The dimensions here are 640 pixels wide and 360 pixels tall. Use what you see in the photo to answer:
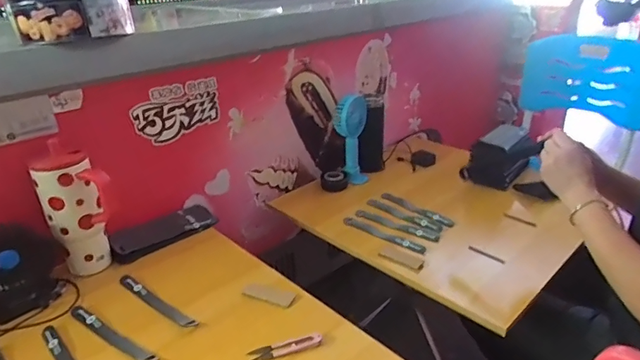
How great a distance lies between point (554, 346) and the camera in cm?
80.6

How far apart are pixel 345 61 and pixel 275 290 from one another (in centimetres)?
82.1

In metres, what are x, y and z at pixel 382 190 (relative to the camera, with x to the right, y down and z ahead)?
(0.178, 0.029, 1.253)

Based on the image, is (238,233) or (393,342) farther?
(393,342)

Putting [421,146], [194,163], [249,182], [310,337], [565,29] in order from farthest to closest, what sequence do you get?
[565,29]
[421,146]
[249,182]
[194,163]
[310,337]

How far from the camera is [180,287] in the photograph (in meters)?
0.733

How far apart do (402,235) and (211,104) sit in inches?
19.25

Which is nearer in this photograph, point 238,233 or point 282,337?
point 282,337

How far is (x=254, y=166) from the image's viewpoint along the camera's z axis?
42.04 inches

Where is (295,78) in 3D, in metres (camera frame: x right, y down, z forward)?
(-0.058, -0.241, 1.040)

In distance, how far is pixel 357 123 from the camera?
108.9 centimetres

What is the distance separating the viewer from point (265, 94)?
3.308 feet

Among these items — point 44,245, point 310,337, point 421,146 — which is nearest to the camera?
point 310,337

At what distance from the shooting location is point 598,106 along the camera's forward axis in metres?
1.499

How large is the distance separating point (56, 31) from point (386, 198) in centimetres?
76.1

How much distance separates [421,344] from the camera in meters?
1.206

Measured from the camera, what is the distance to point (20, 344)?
0.632 m

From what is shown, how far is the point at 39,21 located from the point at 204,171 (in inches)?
16.07

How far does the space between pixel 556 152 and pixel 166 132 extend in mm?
717

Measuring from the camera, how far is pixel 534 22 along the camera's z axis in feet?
4.806

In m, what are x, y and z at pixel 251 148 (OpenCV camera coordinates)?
(-0.163, -0.074, 1.042)

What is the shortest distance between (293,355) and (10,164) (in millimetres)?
551

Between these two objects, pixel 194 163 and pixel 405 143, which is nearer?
pixel 194 163
